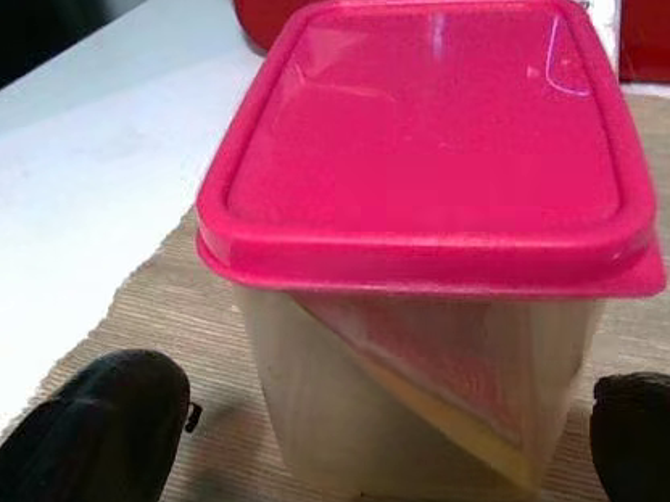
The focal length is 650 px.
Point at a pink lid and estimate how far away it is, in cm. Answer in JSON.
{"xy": [422, 145], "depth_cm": 9.3}
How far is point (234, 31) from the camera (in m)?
0.321
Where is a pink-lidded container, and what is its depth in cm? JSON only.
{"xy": [425, 205], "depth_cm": 8.3}
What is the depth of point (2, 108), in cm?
28.1
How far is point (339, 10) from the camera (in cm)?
12.9
